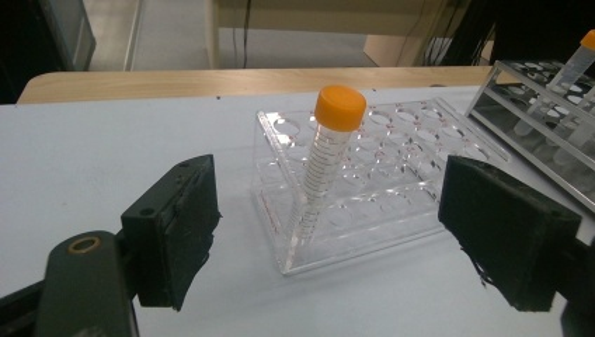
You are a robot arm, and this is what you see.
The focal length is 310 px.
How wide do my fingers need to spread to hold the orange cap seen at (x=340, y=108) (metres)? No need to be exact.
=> 0.02m
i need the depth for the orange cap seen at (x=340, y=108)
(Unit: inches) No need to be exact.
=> 5in
